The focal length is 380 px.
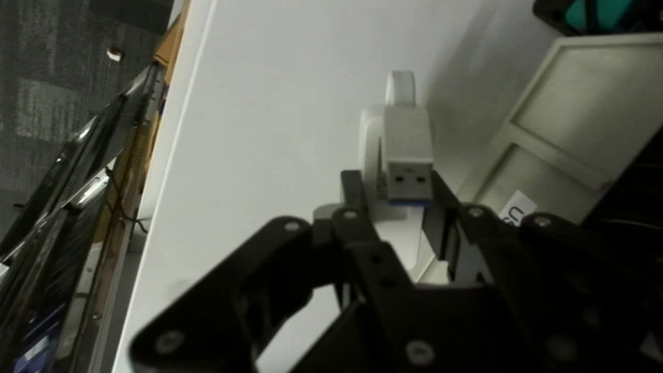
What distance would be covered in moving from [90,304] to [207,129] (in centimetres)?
41.7

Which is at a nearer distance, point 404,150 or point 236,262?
point 236,262

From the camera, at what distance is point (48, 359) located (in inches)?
16.20

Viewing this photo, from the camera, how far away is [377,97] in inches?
7.64

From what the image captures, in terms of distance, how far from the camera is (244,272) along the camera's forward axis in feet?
0.325

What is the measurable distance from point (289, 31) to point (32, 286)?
25.22 inches

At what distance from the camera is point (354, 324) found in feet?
0.269

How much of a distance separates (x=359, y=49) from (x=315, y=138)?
0.048m

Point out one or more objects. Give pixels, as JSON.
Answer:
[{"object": "white extension cable", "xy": [409, 135]}]

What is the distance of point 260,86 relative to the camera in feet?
0.584

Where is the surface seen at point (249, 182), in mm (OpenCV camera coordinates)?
(-43, -3, 197)

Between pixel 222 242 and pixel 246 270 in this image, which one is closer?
pixel 246 270

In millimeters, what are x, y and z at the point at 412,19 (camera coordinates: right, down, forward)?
(39, -81, 184)

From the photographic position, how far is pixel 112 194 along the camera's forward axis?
0.674 metres

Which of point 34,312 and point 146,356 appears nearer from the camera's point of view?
point 146,356

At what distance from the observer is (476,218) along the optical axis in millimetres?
122

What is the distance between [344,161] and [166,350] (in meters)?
0.143

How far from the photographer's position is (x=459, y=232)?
0.121m
